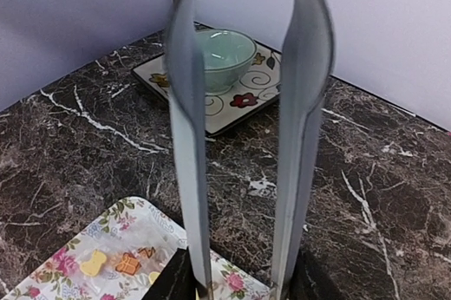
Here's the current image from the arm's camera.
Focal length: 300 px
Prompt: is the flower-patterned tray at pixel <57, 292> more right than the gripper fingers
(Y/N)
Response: N

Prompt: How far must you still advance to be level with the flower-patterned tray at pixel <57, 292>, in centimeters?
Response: 4.3

